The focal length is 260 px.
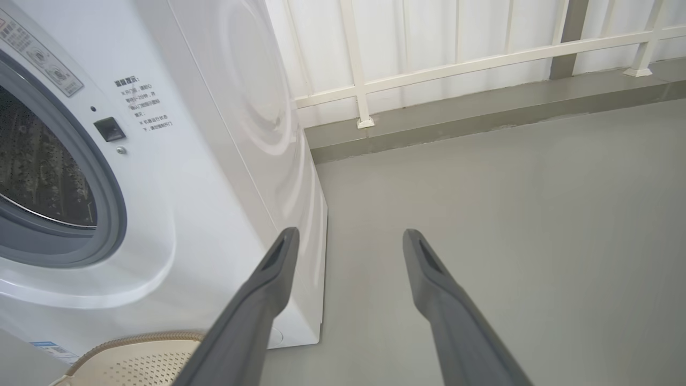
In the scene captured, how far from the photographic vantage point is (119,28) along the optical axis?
0.635 feet

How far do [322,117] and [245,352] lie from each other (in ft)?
3.728

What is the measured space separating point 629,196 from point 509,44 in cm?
62.8

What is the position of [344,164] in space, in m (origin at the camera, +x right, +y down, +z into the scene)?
(0.011, -0.105, 1.041)

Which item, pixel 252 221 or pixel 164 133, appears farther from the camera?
pixel 252 221

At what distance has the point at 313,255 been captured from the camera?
54.8cm

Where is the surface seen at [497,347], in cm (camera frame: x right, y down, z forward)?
(3.7, 3.7, 6.3)

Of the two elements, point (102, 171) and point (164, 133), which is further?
point (102, 171)

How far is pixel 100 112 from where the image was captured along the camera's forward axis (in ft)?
0.799

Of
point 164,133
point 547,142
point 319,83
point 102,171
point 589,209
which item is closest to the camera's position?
point 164,133

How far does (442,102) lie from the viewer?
1.146m

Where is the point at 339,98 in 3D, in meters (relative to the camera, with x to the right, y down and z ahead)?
(-0.009, -0.355, 1.018)

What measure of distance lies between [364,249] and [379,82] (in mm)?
652

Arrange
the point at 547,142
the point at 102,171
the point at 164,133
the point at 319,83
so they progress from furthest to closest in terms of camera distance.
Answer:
the point at 319,83, the point at 547,142, the point at 102,171, the point at 164,133

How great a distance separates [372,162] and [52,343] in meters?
0.945

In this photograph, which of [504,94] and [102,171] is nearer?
[102,171]

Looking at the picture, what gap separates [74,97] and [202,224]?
6.58 inches

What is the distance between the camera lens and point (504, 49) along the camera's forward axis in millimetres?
962

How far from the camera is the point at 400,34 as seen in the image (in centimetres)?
95.3

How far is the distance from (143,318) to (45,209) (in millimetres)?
229

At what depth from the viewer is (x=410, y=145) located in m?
1.047

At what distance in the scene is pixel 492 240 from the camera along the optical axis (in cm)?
59.7

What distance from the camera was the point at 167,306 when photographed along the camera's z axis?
401 millimetres
